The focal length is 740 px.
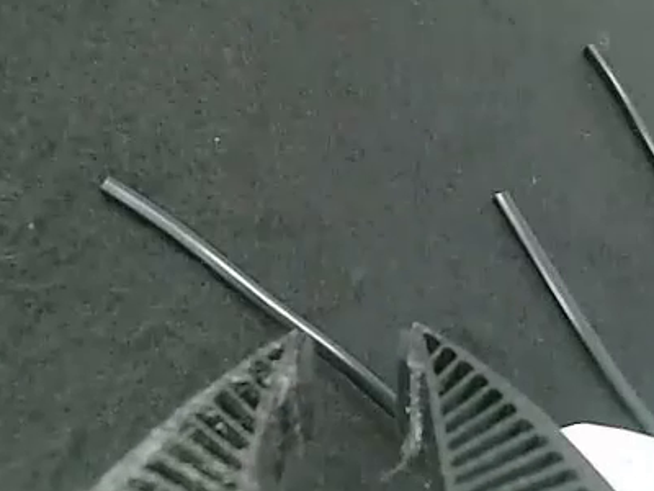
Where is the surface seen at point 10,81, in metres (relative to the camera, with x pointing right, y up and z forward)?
(-0.079, 0.041, 0.193)

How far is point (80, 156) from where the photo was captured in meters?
0.191

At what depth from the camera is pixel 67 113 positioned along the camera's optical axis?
7.67 inches

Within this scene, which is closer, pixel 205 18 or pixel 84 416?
pixel 84 416

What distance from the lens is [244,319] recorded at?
0.187m

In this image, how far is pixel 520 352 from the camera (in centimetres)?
21.0

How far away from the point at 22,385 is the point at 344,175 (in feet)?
0.330

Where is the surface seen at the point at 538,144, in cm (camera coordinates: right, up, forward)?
(7.1, 3.4, 24.7)

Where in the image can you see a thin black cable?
(229, 275)

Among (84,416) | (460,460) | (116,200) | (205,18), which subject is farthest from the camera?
(205,18)

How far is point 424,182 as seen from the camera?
0.224m

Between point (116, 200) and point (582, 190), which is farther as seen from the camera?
point (582, 190)

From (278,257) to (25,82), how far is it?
0.077 metres

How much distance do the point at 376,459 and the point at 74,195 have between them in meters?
0.098

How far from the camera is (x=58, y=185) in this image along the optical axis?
18.6 cm

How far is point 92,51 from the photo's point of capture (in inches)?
8.07

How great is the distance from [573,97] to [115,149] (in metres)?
0.160

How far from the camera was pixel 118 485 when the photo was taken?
0.094 metres
